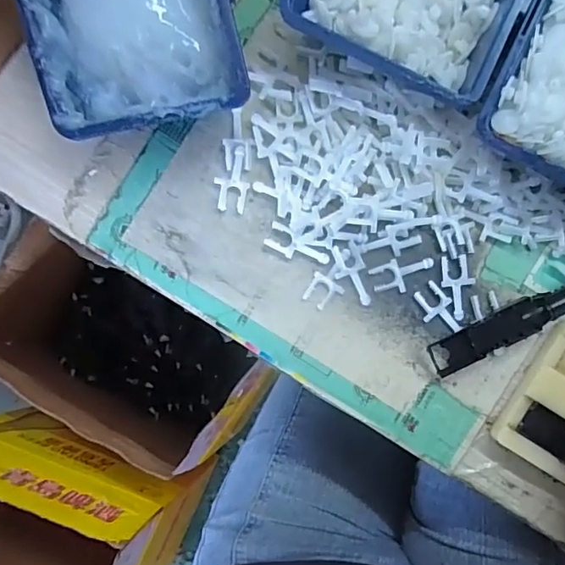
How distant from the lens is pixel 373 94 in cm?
31.9

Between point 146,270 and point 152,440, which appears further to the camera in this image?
point 152,440

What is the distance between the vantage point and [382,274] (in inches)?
12.92

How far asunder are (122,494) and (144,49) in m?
0.58

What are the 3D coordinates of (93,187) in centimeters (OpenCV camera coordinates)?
(-11.6, -5.7, 36.0)

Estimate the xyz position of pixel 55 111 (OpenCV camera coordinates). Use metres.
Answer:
(-0.119, -0.090, 0.317)

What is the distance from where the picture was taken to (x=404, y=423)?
317mm

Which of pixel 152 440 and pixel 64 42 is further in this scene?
pixel 152 440

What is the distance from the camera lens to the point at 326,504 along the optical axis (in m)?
0.41

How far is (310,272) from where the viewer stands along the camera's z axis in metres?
0.33

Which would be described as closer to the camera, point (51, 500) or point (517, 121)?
point (517, 121)

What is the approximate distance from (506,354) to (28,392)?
537 mm

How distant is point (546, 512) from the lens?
29.9 centimetres

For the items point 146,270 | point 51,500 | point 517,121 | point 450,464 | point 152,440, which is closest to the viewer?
point 517,121

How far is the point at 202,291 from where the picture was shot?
0.34 meters

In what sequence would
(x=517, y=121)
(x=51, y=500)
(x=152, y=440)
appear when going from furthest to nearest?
1. (x=152, y=440)
2. (x=51, y=500)
3. (x=517, y=121)

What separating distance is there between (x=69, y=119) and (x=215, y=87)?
0.268 feet

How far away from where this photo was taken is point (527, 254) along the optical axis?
31.8cm

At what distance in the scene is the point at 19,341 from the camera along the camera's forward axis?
2.528 feet

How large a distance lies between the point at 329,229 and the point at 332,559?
268 millimetres

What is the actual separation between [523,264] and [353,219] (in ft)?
0.38

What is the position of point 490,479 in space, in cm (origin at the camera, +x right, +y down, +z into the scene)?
(13.7, 13.0, 30.7)

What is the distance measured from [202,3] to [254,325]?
0.620 ft
